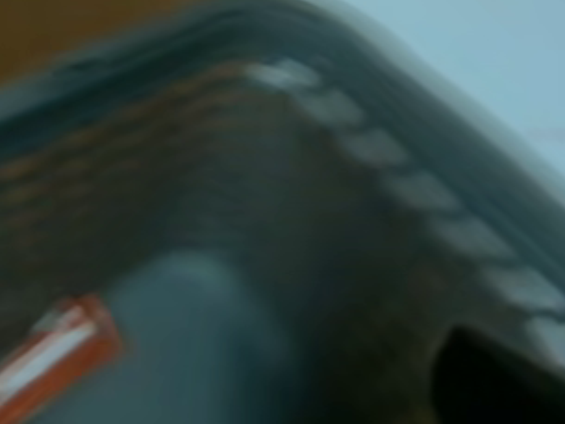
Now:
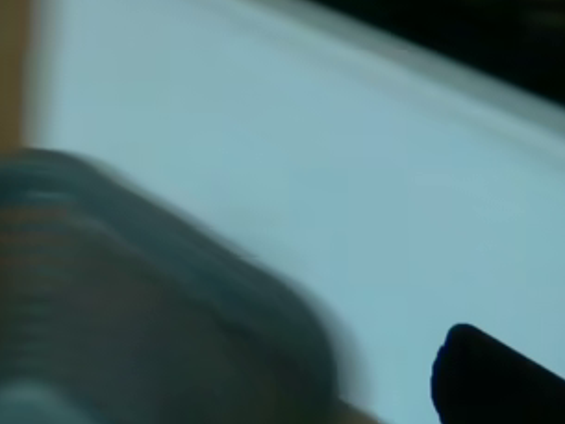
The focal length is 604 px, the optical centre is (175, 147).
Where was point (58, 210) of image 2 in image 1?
[283, 77]
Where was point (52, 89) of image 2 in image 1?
out of view
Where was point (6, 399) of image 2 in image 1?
[169, 268]
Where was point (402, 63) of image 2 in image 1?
out of view
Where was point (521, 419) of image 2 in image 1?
on the gripper
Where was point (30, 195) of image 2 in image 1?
[253, 52]
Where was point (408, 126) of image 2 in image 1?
out of view
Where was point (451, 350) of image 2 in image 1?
on the gripper
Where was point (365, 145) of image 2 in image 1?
out of view
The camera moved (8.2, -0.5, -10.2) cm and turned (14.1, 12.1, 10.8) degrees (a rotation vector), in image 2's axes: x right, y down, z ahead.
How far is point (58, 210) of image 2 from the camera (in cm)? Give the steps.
In image 1: (283, 77)
Lens distortion: small
With the camera's turn undone = (283, 77) rotated by (-14.1, -12.1, -10.8) degrees = (154, 219)
Disparity in x = 154 - 58 = 96 px
Pixels from centre = 154 - 175 = -21 px
Depth = (focal length * move right - pixels from centre * move ahead) / disparity = (604 * 8.2 - (-21) * (-10.2)) / 96 = (4952.8 - 214.2) / 96 = 4738.6 / 96 = 49.4 cm
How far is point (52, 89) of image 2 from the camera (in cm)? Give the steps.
In image 1: out of view, so can't triangulate
Estimated depth: about 72.8 cm
